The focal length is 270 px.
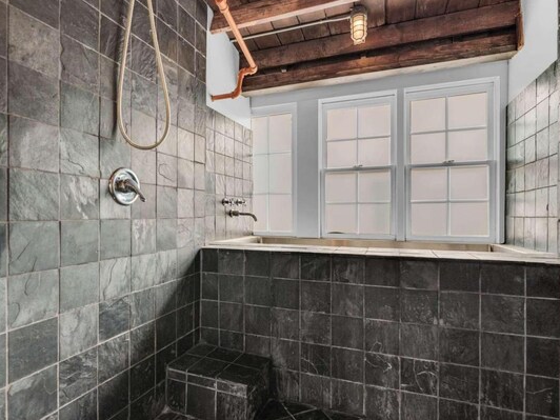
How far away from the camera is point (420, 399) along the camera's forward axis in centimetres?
142

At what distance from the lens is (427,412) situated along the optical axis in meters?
1.41

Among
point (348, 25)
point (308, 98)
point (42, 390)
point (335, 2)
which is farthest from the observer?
point (308, 98)

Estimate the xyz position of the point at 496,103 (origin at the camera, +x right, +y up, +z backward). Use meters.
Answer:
(1.64, 0.81, -2.18)

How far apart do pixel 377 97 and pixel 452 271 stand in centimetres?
168

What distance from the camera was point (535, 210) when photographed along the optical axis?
1.70 m

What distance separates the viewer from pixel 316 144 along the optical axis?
2604 mm

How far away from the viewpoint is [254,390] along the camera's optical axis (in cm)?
143

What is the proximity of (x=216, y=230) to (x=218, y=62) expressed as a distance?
1336 mm

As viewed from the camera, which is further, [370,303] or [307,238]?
[307,238]

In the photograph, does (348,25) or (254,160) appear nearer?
(348,25)

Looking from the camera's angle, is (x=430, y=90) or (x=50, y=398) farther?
(x=430, y=90)

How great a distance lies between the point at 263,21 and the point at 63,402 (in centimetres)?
237

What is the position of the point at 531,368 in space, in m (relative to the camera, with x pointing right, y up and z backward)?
(1.13, -0.72, -1.31)

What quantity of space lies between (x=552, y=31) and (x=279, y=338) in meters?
2.17

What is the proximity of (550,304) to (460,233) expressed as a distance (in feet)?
3.43

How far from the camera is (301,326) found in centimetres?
159

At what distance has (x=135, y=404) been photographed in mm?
1336

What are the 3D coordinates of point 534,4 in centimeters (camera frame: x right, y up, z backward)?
(149, 121, -169)

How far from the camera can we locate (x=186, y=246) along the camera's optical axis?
5.69 ft

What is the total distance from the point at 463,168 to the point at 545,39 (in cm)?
96

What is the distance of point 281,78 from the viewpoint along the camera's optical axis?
96.7 inches

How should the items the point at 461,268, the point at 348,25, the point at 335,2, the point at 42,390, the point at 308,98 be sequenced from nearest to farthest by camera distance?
the point at 42,390 → the point at 461,268 → the point at 335,2 → the point at 348,25 → the point at 308,98
